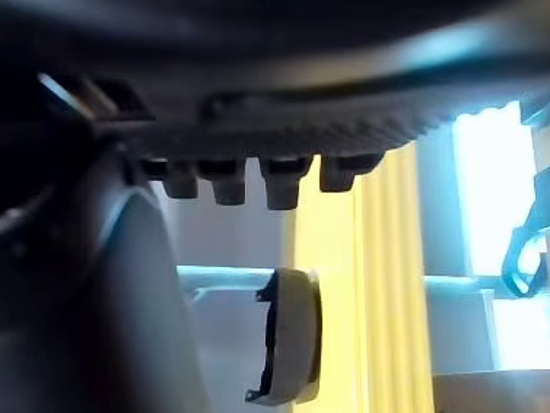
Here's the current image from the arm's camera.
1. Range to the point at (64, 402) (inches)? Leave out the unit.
1.8
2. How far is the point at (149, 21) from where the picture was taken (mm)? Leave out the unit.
45
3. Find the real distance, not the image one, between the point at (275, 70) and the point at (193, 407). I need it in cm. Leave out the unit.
5.1
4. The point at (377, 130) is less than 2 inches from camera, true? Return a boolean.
false
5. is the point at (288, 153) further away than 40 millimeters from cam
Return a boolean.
true
